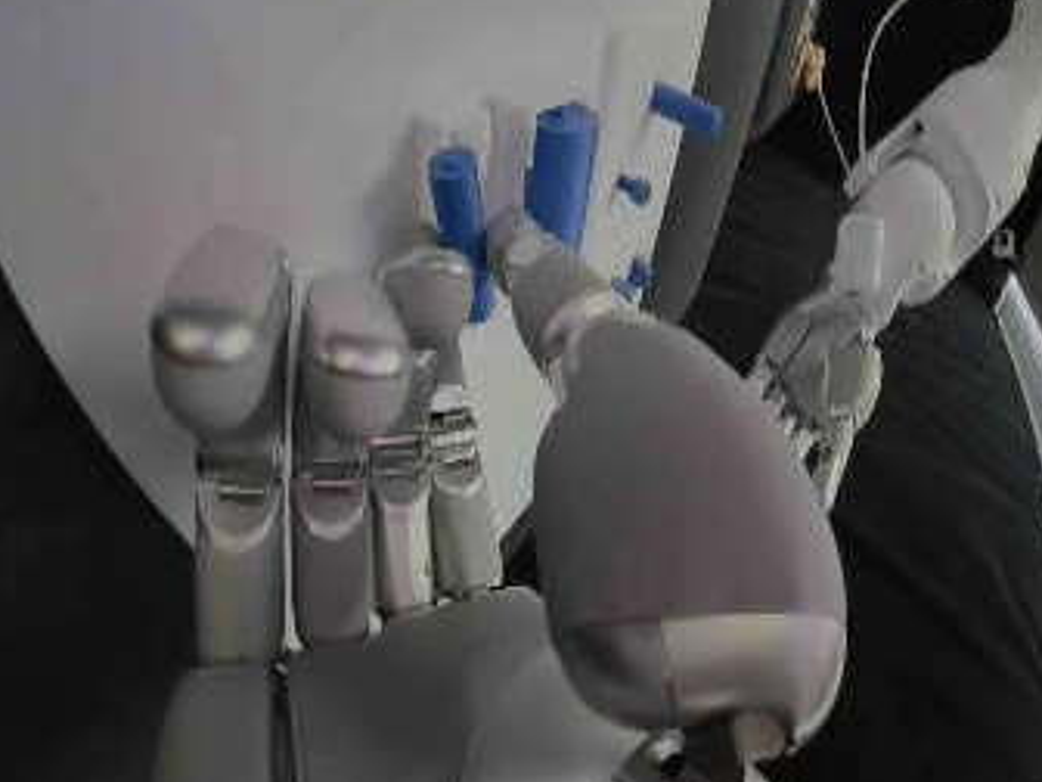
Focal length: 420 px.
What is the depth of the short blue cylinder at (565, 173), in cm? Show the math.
Actual size ≈ 2.1 cm
Opposite edges: (533, 168), (591, 177)
Size in pixels = √((591 − 533)² + (177 − 168)²) = 59 px
Depth = focal length × actual size / size in pixels = 420 × 2.1 / 59 = 14.9 cm
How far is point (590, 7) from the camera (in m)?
0.151
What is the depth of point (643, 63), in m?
0.202
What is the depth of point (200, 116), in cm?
7.1
